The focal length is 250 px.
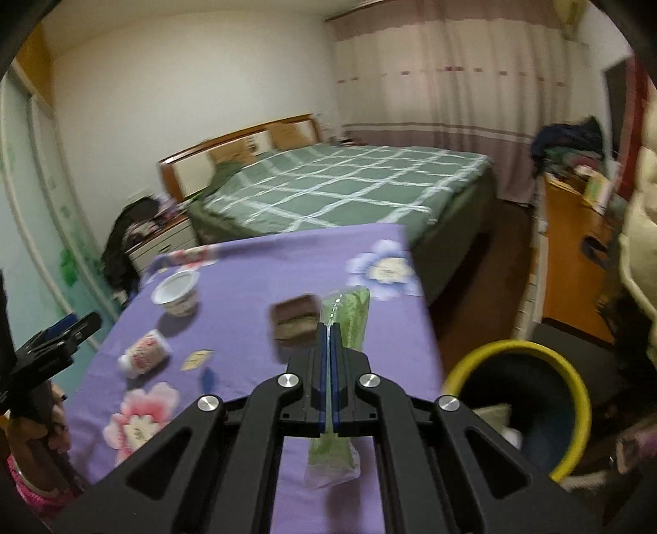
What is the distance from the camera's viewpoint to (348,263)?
43.4 cm

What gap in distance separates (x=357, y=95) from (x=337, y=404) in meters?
3.59

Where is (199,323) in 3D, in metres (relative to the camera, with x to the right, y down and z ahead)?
(-0.210, 0.091, 0.376)

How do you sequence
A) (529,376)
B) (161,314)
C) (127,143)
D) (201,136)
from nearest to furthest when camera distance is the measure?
(529,376) < (161,314) < (127,143) < (201,136)

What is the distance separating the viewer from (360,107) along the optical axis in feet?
9.29

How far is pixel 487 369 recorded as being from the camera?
0.29 metres

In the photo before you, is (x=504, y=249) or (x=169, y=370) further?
(x=504, y=249)

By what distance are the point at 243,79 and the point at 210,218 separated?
1736 millimetres

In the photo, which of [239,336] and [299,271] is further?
[299,271]

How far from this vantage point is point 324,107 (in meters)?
2.83

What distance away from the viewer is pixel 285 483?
16.8cm

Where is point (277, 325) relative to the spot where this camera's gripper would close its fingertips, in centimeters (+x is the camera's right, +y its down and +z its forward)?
(-6.3, 3.8, 19.0)

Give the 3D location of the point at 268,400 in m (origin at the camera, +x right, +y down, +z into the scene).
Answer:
(-0.017, 0.040, 0.068)

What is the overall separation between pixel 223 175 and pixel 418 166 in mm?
1543

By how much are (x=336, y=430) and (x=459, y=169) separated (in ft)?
5.42

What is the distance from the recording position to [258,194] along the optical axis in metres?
1.59

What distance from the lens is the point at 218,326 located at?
1.197 ft

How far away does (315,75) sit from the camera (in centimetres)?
254.8

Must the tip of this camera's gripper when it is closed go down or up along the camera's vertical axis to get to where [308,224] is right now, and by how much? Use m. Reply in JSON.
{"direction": "up", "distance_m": 0.214}

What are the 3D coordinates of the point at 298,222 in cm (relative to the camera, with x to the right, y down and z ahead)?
(-11.4, -19.2, 103.7)

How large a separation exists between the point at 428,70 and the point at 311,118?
1.56m

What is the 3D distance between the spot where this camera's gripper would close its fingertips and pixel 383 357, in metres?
0.17

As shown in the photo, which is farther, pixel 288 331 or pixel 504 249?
pixel 504 249

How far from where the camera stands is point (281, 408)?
6.9 cm

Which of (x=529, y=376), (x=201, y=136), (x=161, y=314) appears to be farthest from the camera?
(x=201, y=136)

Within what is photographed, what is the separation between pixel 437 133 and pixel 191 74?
106.84 inches

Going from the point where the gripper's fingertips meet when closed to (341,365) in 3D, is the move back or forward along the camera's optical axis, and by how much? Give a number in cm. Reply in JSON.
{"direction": "back", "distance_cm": 3.8}
